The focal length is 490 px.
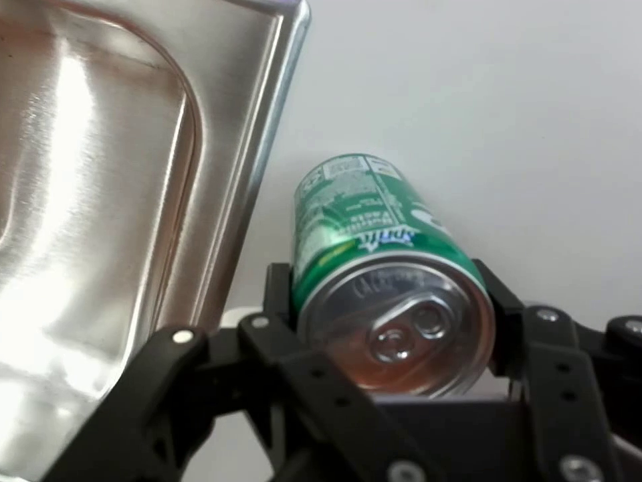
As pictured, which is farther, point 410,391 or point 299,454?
point 410,391

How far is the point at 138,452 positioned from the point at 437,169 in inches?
7.45

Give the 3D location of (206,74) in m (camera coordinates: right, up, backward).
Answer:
(-0.053, 0.076, -0.222)

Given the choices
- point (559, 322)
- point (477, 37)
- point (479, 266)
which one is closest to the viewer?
point (559, 322)

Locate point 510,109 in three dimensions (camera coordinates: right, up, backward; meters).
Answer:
(0.084, 0.059, -0.226)

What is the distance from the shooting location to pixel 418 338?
0.132 meters

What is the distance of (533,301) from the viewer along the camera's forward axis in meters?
0.254

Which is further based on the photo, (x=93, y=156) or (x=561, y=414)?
(x=93, y=156)

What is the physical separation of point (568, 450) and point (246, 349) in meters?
0.068

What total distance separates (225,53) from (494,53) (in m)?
0.118

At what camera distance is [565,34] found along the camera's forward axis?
8.53 inches

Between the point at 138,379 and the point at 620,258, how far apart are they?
23.1 centimetres

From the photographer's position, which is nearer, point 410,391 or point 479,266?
point 410,391

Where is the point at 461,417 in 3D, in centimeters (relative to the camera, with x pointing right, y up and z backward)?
(2.6, -3.3, -9.5)

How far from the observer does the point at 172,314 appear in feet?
0.866

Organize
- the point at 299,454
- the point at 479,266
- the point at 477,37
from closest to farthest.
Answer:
the point at 299,454, the point at 479,266, the point at 477,37

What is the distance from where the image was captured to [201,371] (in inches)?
4.35

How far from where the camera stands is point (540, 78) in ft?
0.727

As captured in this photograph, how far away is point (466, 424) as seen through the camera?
9.3 centimetres

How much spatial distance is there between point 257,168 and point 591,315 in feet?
0.591

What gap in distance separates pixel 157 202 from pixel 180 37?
0.268 ft

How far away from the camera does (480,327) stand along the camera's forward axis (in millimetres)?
134

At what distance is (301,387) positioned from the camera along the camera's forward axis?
0.300 feet
